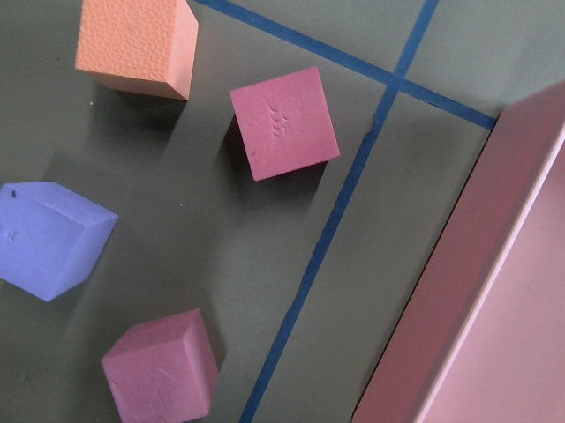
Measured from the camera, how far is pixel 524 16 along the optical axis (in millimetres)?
316

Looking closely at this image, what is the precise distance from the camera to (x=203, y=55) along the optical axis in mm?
316

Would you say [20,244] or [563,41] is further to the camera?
[563,41]

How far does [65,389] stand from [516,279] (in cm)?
38.5

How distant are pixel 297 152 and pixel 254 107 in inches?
1.58

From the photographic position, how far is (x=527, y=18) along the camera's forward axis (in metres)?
0.316

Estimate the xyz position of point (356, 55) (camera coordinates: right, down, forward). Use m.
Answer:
(0.057, -0.120, 0.317)

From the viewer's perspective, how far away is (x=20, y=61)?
0.314 metres

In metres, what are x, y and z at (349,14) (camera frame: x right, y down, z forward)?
(0.051, -0.151, 0.314)

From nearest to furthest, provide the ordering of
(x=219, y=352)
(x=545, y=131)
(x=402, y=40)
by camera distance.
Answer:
(x=545, y=131) → (x=402, y=40) → (x=219, y=352)

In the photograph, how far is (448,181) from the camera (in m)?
0.328

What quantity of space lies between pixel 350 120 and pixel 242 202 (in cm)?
10.8

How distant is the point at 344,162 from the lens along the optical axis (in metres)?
0.325

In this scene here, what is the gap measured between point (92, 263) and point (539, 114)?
342mm

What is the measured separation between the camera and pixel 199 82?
1.042 feet

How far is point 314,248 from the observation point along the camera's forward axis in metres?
0.331

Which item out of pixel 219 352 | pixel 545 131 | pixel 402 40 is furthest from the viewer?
pixel 219 352

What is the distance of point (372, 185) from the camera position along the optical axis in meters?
0.327

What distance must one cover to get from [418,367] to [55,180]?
303mm

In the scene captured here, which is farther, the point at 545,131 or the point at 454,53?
the point at 454,53

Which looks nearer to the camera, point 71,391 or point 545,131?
point 545,131

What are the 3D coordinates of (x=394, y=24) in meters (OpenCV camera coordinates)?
(0.086, -0.144, 0.315)

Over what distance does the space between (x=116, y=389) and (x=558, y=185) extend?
14.39 inches
